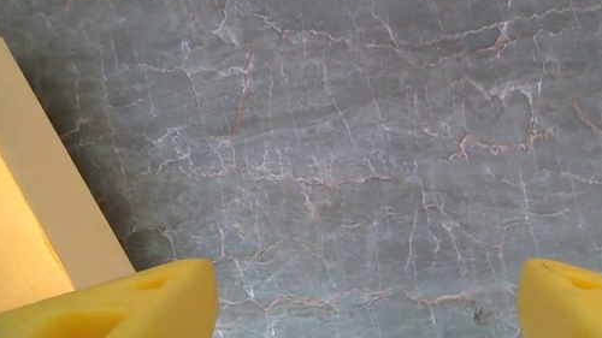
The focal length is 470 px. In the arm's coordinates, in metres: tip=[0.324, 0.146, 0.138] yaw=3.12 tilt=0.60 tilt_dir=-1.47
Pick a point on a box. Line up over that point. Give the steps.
Box: at (29, 178)
Going straight down, the gripper lands at: (389, 219)
Error right in the image ≈ -0.145 m
Error up in the image ≈ 0.019 m
Image right, in the arm's axes = (cos(yaw), sin(yaw)) = (cos(3.12), sin(3.12)) = (-1.000, 0.022)
Image up, in the arm's axes = (-sin(yaw), cos(yaw)) = (-0.022, -1.000)
Move = error right × image right + error up × image up = -0.145 × (-1.000, 0.022) + 0.019 × (-0.022, -1.000) = (0.145, -0.022) m
New position = tip + move = (0.324, 0.146) + (0.145, -0.022) = (0.469, 0.124) m
Distance to move = √(0.145² + (-0.022)²) = 0.147 m
Lined up before the move (within 0.02 m)? 0.147 ≥ 0.02, so no
